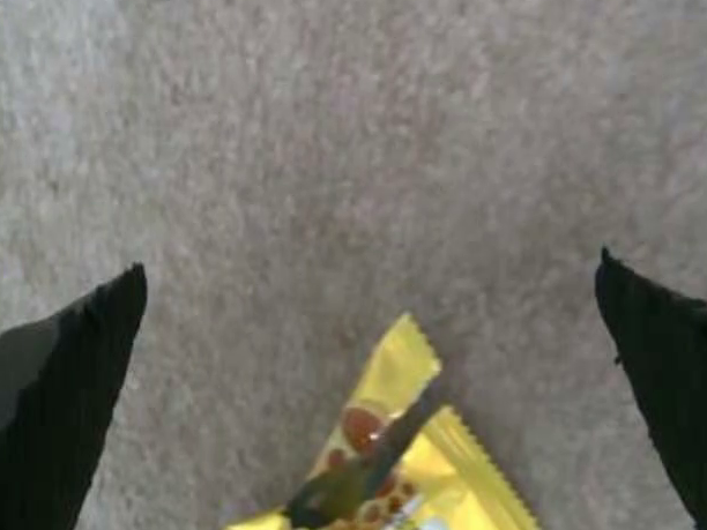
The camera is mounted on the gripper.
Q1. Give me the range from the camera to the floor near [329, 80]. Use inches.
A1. About 5.7 in.

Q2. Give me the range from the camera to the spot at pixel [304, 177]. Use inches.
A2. About 6.0 in.

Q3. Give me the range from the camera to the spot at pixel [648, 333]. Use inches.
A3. About 4.1 in.

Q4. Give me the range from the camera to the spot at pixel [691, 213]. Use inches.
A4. About 5.1 in.

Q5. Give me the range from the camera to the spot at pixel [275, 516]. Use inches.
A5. About 6.1 in.

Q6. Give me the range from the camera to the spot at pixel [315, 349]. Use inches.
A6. About 6.4 in.

